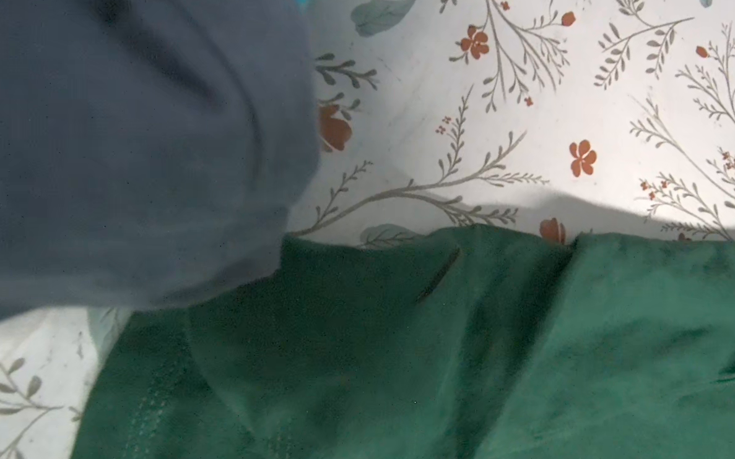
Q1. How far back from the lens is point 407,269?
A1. About 14.8 cm from the camera.

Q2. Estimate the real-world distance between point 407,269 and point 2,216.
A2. Around 11.2 cm, point to point.

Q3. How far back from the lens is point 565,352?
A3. It's 16.2 cm away.

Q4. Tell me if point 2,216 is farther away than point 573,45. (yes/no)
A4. No

